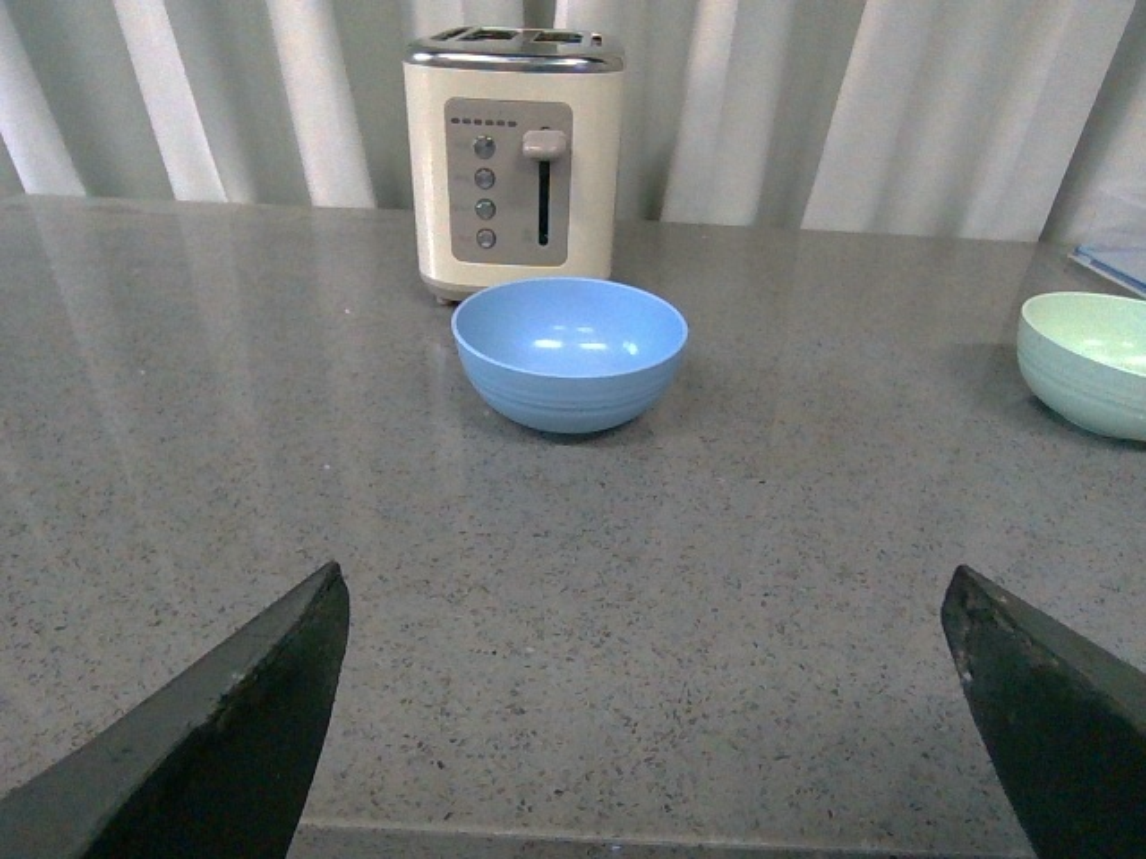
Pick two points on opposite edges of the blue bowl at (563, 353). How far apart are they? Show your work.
Physical size ≈ 11.5 cm
Opposite edges: (459, 355), (681, 355)
Size in the image = 681 - 459 = 222 px
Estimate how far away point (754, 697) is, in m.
0.26
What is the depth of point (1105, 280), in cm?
69.6
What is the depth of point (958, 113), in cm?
71.5
